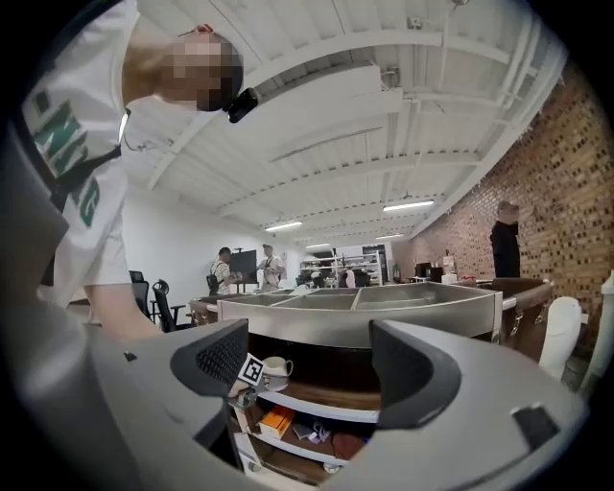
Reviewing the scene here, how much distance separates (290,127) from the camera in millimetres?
1226

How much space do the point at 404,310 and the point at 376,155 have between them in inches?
101.80

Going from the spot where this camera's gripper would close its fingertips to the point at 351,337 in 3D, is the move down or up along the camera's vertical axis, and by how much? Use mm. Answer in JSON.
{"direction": "down", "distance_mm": 123}

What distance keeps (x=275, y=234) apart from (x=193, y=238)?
121.78 inches

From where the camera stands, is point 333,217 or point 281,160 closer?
point 281,160

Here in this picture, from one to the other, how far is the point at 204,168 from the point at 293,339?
291.9 cm

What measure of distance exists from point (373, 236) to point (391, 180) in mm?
2731

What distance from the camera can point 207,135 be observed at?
1.42 metres

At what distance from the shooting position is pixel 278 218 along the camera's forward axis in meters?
4.37

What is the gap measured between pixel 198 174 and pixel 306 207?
268.0 cm

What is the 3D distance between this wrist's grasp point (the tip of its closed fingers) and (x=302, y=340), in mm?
239

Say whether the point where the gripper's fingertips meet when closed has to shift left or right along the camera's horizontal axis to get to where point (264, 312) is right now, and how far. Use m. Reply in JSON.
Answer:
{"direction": "left", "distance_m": 0.106}

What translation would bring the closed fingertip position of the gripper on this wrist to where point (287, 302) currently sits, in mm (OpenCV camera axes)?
(-60, 123, 333)

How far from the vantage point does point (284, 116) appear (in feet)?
3.60

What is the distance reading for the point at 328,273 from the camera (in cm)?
634.7

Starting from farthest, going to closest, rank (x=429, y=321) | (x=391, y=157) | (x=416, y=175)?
(x=416, y=175)
(x=391, y=157)
(x=429, y=321)

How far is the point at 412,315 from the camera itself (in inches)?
8.41

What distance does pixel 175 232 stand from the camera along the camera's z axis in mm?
2441

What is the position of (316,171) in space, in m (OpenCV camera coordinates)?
(0.137, -1.375, 2.436)

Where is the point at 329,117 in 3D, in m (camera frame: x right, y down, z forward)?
(0.205, -1.265, 1.124)

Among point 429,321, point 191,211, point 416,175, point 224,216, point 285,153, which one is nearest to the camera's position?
point 429,321

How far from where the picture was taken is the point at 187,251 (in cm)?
268.7

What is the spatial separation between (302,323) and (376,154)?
262.0cm

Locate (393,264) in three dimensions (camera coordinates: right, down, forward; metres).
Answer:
(3.492, 0.700, 5.412)

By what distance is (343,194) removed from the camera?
3.25 m

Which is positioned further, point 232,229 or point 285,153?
point 232,229

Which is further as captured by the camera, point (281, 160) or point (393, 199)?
point (393, 199)
